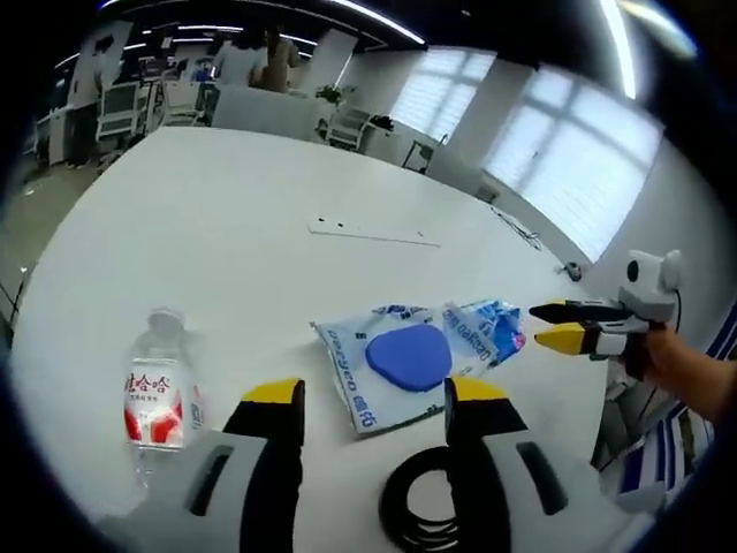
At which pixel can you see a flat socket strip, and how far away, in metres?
[371, 234], 0.423 metres

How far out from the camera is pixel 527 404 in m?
0.260

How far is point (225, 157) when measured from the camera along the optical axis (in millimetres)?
437

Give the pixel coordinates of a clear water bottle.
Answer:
(156, 392)

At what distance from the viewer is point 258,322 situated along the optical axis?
207 mm

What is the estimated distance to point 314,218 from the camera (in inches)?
15.25

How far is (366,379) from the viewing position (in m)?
0.207

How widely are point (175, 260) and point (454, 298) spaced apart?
0.399m

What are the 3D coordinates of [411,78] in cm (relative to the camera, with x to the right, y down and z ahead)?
(65.9, -351.3, 328.7)

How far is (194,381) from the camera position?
11.3cm

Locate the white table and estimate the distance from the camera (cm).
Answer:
(230, 207), 31.3 cm

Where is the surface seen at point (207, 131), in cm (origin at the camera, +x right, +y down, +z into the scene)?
(-53.6, -45.6, 53.8)

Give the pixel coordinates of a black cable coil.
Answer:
(420, 507)

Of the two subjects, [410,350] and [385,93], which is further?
[385,93]

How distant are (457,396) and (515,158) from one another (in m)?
2.912

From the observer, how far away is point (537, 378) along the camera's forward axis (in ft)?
1.024

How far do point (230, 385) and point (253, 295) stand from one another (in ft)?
0.328

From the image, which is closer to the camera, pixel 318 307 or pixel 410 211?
pixel 318 307

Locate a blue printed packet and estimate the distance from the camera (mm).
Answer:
(484, 328), 306 mm

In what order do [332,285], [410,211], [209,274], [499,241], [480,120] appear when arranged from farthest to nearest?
[480,120] > [499,241] > [410,211] > [332,285] > [209,274]

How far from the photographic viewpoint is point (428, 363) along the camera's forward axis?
0.793ft

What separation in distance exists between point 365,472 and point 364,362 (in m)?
0.105
